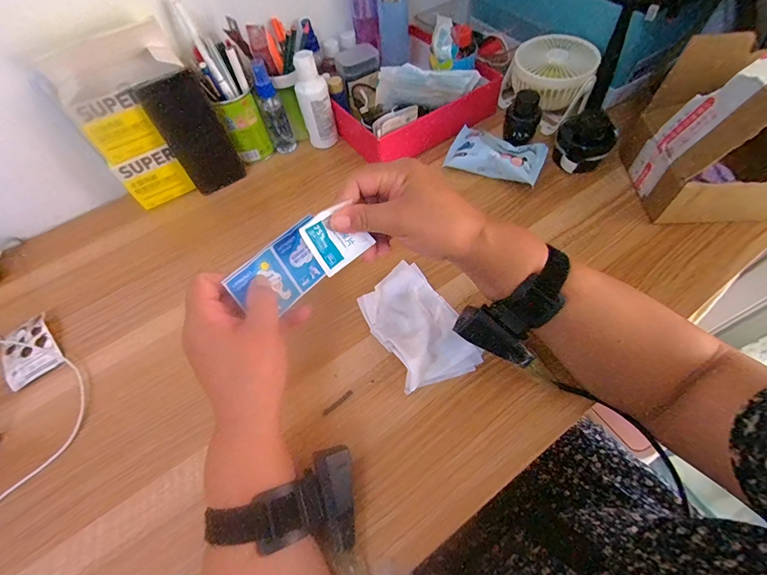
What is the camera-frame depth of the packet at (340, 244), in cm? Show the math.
Edges: (321, 267), (370, 234)
Real size parallel to the image plane ≈ 4.8 cm
Size in pixels = √((370 − 321)² + (267 − 234)²) = 59 px
Focal length ≈ 360 px
Depth = focal length × real size / size in pixels = 360 × 4.8 / 59 = 29.3 cm
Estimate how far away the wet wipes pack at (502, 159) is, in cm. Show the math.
Edges: (450, 146), (543, 166)
Real size parallel to the image plane ≈ 13.3 cm
Size in pixels = √((543 − 450)² + (166 − 146)²) = 95 px
Depth = focal length × real size / size in pixels = 360 × 13.3 / 95 = 50.4 cm
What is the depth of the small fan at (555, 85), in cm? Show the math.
Edges: (583, 38), (542, 134)
Real size parallel to the image plane ≈ 15.4 cm
Size in pixels = √((583 − 542)² + (134 − 38)²) = 104 px
Depth = focal length × real size / size in pixels = 360 × 15.4 / 104 = 53.3 cm
